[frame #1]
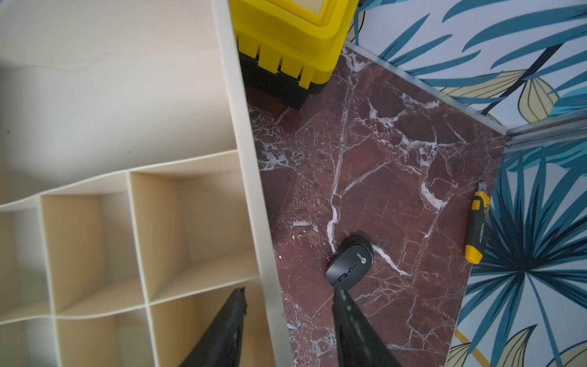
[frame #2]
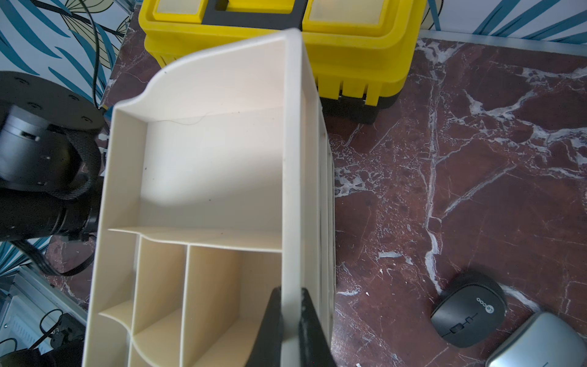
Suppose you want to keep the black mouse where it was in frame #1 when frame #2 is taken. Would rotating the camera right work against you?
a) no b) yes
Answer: a)
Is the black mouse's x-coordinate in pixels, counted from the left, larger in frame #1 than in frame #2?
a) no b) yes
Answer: a)
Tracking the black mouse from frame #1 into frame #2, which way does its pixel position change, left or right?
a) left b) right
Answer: b)
